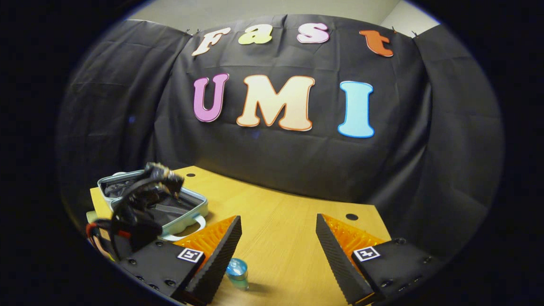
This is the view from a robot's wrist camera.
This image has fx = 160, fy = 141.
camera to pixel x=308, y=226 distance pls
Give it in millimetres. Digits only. 474
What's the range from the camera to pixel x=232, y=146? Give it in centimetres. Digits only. 80.0
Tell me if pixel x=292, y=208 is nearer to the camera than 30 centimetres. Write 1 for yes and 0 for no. 0
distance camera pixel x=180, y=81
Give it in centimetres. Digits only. 81.8
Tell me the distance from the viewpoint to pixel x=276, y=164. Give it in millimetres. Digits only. 753
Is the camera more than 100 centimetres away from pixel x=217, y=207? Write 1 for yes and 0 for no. 0
